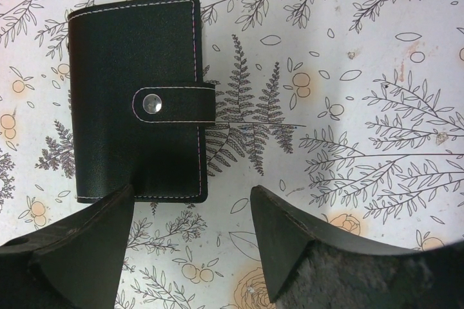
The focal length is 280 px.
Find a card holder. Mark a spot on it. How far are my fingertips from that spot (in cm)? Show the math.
Where the fingertips would meet: at (191, 192), depth ~ 14.9 cm
Card holder: at (144, 99), depth ~ 13.7 cm
Ahead = object depth - fingertip depth = 13.7 - 14.9 = -1.2 cm
Right of the fingertips ~ -2.4 cm
Down from the fingertips ~ -4.7 cm
Straight-line distance = sqrt(ahead**2 + right**2 + down**2) = sqrt((-1.2)**2 + (-2.4)**2 + (-4.7)**2) = 5.4 cm
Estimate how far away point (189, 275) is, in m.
0.165
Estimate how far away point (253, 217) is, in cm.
14.4
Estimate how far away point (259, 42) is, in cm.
15.0
